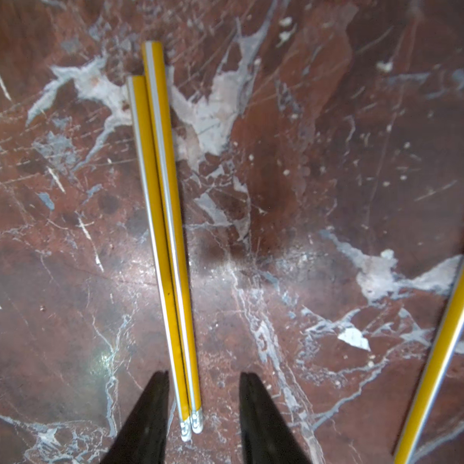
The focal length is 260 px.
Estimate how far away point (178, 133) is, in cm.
10.3
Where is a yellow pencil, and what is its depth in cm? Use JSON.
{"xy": [154, 49], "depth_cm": 9.0}
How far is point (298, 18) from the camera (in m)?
0.08
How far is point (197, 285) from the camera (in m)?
0.13
